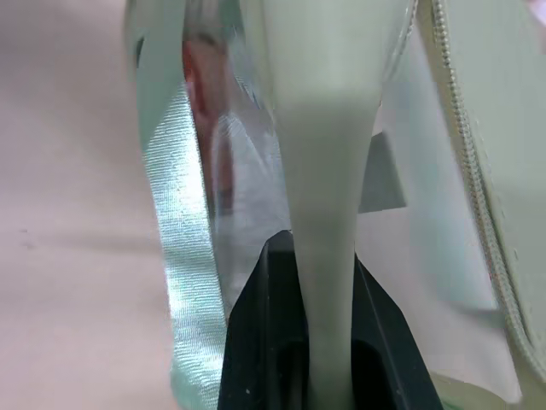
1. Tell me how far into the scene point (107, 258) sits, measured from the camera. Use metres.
around 0.197 metres
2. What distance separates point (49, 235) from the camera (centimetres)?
around 19.1 centimetres
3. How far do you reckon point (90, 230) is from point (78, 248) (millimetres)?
around 12 millimetres
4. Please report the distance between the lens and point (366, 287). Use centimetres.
around 6.5 centimetres
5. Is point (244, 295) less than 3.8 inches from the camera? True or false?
true
